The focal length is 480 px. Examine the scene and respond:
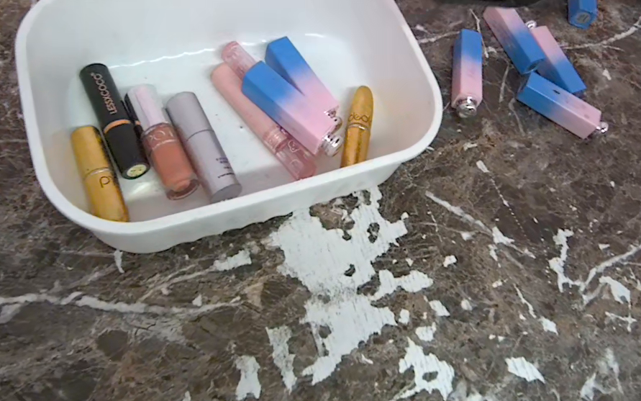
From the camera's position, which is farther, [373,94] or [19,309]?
[373,94]

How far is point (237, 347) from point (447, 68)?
0.28m

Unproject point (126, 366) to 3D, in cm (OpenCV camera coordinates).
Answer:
(-10.9, 8.7, 28.2)

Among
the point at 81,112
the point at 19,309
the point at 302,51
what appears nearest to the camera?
the point at 19,309

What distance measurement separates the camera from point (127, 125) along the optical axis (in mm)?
320

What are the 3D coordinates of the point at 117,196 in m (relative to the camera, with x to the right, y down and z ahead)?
(-0.123, -0.003, 0.300)

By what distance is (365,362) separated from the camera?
0.31 m

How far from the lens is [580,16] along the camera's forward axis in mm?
471

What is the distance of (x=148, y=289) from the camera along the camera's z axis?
0.986ft

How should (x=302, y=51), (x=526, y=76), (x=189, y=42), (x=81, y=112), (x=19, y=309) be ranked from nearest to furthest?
(x=19, y=309)
(x=81, y=112)
(x=189, y=42)
(x=302, y=51)
(x=526, y=76)

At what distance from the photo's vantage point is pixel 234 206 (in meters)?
0.26

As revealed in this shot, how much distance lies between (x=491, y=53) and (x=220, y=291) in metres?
0.32

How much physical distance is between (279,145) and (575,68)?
0.31 meters

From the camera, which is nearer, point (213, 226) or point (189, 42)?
point (213, 226)

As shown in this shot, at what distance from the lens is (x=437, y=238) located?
1.157 feet

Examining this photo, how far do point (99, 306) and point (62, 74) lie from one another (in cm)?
14.4

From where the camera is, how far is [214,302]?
0.30 meters

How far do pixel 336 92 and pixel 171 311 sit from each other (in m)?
0.20

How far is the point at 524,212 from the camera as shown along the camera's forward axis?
37.6cm

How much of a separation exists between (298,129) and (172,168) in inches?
3.36

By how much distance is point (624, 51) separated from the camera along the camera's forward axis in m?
0.48

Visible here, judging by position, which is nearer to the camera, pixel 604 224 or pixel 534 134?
pixel 604 224

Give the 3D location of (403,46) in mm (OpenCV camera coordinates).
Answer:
(60, -104, 342)
